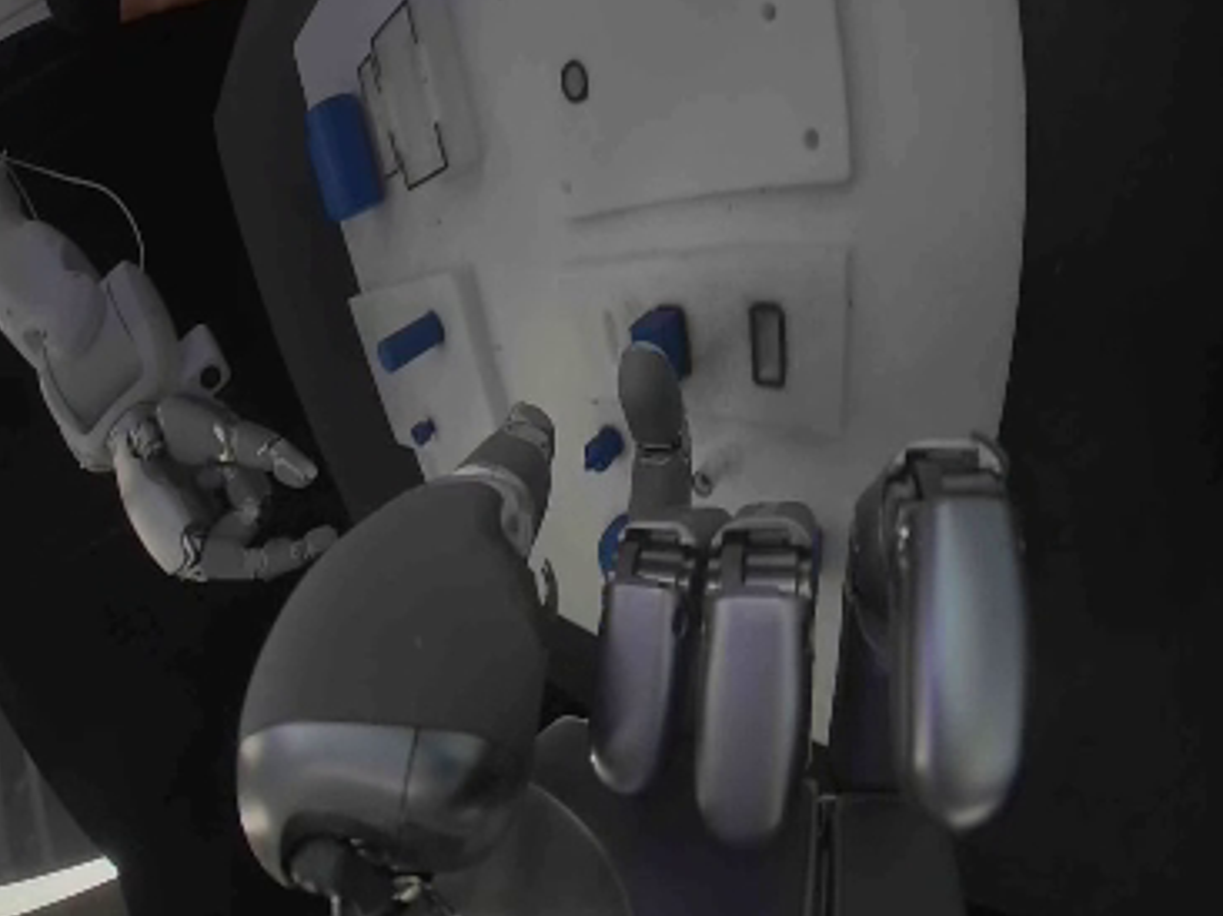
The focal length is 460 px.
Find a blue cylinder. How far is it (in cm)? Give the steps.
Pixel: (339, 145)
Edge pixels: (327, 101), (359, 213)
Size in pixels = √((359 - 327)² + (213 - 101)²) = 116 px
Physical size ≈ 6.1 cm
Distance from the camera = focal length × physical size / size in pixels = 460 × 6.1 / 116 = 24.2 cm
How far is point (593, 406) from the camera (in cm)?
22.4
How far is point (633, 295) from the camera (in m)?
0.169
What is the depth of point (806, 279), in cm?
12.4
